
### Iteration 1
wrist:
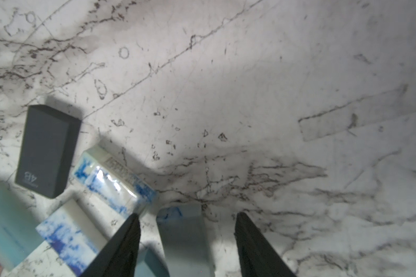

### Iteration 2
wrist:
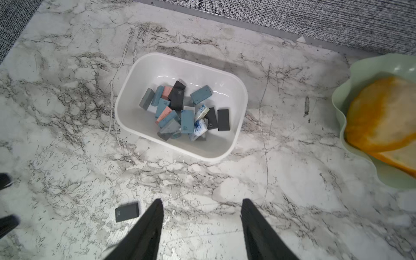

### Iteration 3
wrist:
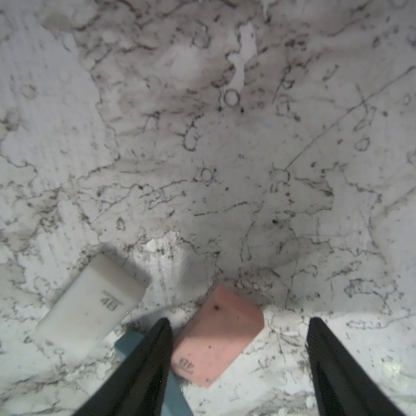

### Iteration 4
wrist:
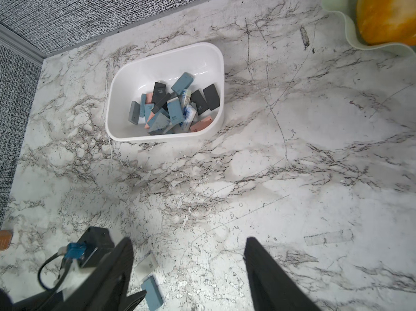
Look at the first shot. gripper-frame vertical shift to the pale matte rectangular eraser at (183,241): 10 millimetres down
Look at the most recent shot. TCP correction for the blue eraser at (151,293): 69 millimetres left / 261 millimetres down
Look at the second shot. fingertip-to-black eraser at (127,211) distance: 285 millimetres
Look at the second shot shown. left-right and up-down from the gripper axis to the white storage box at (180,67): 53 millimetres left / 52 millimetres up
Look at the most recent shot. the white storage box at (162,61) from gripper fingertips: 351 millimetres
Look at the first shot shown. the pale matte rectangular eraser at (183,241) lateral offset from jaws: 4 millimetres left
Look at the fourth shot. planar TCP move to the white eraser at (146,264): 84 millimetres left / 241 millimetres down
